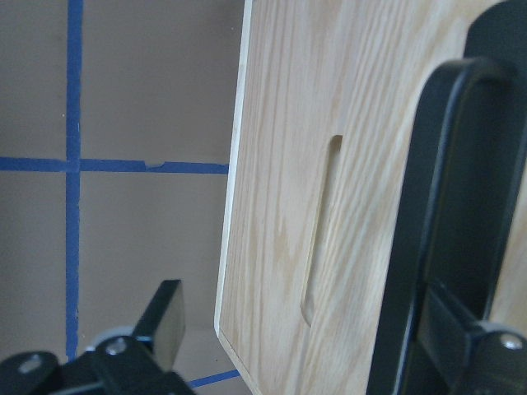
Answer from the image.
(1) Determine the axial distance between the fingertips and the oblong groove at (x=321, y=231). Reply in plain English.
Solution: The forward distance from the fingertips along the gripper's pointing direction to the oblong groove at (x=321, y=231) is 8.1 cm.
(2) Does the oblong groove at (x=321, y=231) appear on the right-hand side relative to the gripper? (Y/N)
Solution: Y
